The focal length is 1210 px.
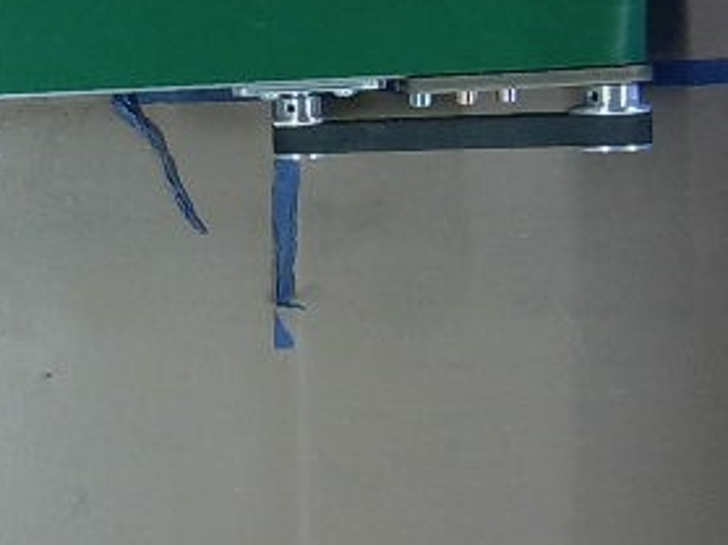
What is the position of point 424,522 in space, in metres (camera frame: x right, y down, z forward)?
(0.023, 0.099, 0.497)

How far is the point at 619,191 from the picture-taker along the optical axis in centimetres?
48.4

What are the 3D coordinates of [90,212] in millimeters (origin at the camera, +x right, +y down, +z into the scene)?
(-105, -23, 457)

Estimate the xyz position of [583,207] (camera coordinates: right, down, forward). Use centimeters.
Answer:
(8.3, -2.6, 48.3)

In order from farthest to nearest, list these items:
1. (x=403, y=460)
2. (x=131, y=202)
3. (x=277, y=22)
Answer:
(x=403, y=460), (x=131, y=202), (x=277, y=22)

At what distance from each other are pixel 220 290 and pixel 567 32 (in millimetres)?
164

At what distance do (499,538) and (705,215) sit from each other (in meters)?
0.150

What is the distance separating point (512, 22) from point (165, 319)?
0.575 ft

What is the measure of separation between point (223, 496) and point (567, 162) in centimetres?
18.7

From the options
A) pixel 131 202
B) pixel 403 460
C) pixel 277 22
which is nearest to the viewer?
pixel 277 22

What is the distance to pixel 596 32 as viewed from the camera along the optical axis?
398 millimetres

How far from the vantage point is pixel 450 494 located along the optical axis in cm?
49.7

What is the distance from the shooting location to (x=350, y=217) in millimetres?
471

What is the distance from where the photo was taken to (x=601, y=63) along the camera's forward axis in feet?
1.312

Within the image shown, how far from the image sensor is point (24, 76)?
37.6cm

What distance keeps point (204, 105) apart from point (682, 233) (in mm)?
191

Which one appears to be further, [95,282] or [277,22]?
[95,282]

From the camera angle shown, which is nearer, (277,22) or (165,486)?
(277,22)

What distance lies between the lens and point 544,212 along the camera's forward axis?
0.481m

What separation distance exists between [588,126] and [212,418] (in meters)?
0.184

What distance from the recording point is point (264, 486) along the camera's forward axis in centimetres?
48.6

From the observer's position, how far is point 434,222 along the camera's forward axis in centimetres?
47.6

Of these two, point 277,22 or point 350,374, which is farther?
point 350,374
